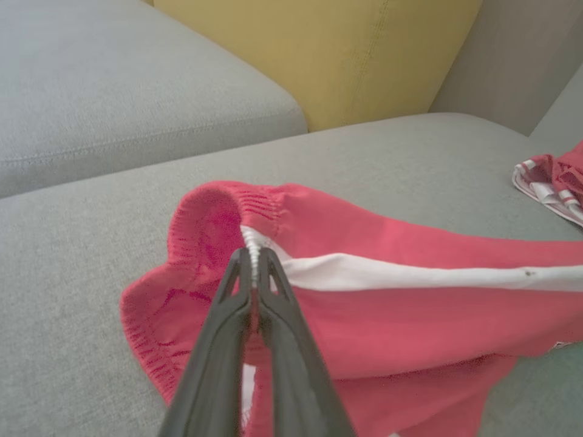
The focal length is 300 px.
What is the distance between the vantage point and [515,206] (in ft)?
1.131

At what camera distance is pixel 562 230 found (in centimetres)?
33.0

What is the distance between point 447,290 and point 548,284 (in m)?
0.057

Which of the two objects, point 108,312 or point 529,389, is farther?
point 529,389

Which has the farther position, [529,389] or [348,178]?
[348,178]

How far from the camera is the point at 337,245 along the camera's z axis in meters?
0.134

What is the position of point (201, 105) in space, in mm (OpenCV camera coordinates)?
(-144, -183, 472)

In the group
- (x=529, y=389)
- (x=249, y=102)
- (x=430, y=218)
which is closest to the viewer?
(x=529, y=389)

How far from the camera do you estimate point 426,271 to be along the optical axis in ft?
0.417

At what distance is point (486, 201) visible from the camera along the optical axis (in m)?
0.337

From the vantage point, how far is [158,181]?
0.927 ft

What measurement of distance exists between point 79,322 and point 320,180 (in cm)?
24.1

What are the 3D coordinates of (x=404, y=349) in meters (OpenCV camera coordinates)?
(0.047, 0.055, 0.128)

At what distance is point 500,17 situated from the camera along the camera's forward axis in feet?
2.035

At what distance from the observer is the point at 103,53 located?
514 mm

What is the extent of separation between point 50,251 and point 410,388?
246 millimetres

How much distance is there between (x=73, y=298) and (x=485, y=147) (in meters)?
0.535

